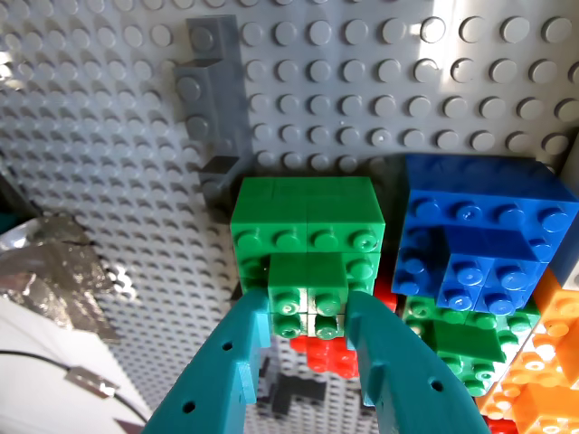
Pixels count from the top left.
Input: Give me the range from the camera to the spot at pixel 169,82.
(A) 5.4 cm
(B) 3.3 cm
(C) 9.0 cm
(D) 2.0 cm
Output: (C)
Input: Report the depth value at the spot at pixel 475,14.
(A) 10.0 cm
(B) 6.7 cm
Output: (B)
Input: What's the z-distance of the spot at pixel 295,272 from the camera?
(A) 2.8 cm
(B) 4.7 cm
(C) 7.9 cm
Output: (C)
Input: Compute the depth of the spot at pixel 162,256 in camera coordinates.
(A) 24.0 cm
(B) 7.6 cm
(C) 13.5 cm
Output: (C)
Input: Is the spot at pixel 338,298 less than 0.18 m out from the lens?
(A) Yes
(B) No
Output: (A)
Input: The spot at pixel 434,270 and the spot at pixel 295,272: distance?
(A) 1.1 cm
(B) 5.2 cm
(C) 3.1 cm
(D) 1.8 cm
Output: (C)
